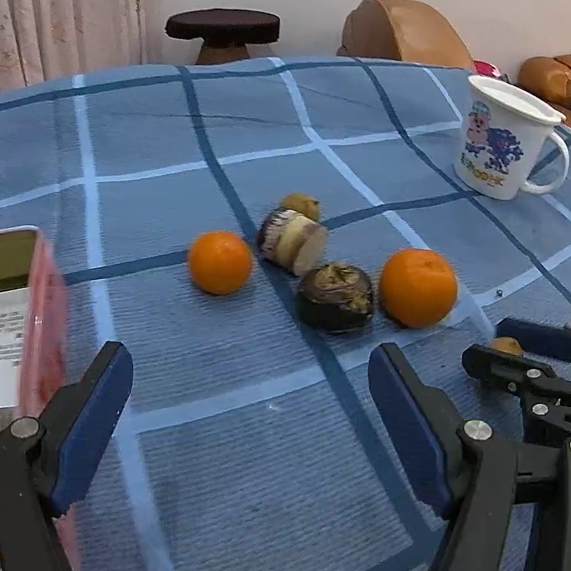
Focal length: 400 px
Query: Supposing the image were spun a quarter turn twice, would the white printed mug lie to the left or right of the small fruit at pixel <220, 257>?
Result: Left
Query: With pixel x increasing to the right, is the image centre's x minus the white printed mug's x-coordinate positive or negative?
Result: Negative
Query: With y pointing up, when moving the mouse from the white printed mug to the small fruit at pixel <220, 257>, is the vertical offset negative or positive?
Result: Negative
